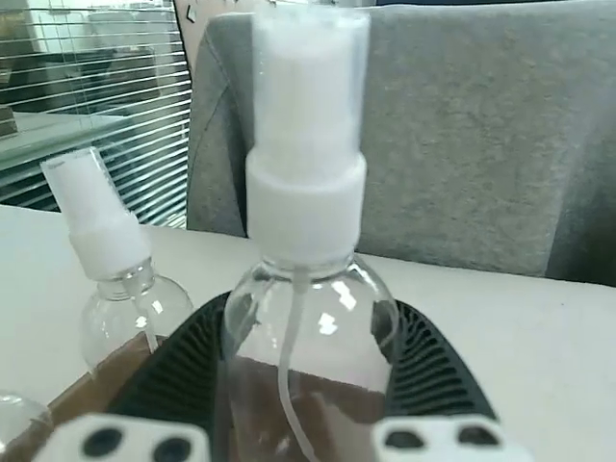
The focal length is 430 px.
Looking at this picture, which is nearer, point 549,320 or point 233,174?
point 549,320

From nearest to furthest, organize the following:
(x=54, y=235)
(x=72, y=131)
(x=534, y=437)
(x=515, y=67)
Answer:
(x=534, y=437) < (x=515, y=67) < (x=54, y=235) < (x=72, y=131)

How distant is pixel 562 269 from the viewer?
0.363 m

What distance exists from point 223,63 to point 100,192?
0.916 feet

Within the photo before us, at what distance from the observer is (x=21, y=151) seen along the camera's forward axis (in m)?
0.842

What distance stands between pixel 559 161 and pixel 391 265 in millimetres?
141

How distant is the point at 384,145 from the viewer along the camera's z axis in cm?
34.1

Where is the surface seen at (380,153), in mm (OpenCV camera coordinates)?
(52, -62, 344)

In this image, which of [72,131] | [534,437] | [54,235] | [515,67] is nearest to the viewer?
[534,437]

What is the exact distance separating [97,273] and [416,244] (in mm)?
255

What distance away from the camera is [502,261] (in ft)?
1.103

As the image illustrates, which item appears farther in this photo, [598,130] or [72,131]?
[72,131]

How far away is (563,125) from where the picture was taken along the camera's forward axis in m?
0.303

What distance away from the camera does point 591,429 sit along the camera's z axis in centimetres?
20.2

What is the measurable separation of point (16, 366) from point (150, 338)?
176 millimetres

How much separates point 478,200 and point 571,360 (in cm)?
13.1

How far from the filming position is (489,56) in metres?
0.299

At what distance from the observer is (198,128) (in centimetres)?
43.6

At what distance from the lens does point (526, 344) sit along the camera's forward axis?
253 mm

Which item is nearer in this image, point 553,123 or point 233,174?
point 553,123

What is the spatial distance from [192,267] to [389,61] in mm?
227

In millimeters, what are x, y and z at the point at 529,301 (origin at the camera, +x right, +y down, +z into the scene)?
(142, 47, 288)

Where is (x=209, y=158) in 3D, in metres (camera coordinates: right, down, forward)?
(-0.107, -0.074, 0.443)
